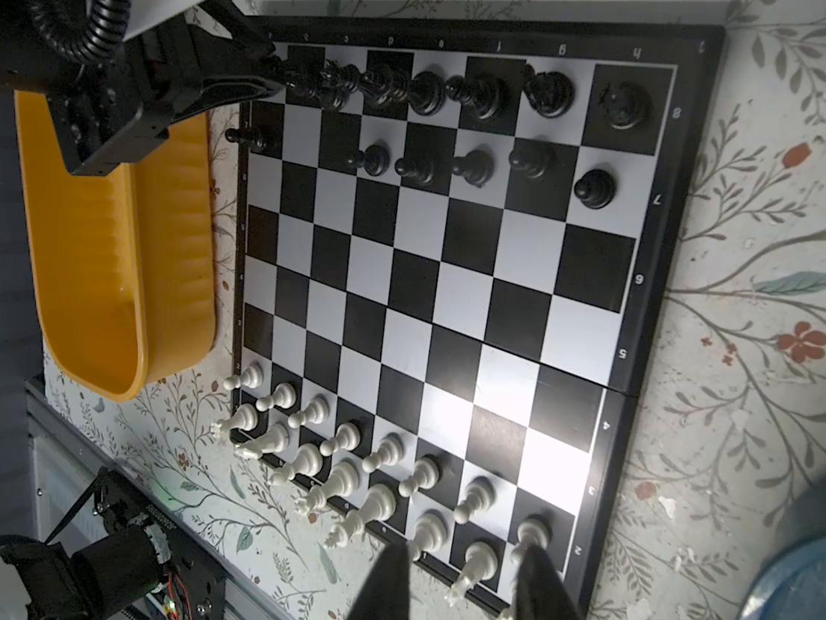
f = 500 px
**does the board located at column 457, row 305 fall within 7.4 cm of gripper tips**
No.

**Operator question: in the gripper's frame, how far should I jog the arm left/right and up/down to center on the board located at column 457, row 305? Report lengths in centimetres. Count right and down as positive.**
[-0.1, 3.9]

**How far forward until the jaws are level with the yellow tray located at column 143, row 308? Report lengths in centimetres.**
23.8

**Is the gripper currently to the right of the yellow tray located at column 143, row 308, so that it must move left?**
Yes.

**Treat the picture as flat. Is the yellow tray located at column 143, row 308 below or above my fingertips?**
Above.

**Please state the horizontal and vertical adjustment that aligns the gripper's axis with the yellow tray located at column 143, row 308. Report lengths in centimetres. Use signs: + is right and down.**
[-21.3, 7.8]

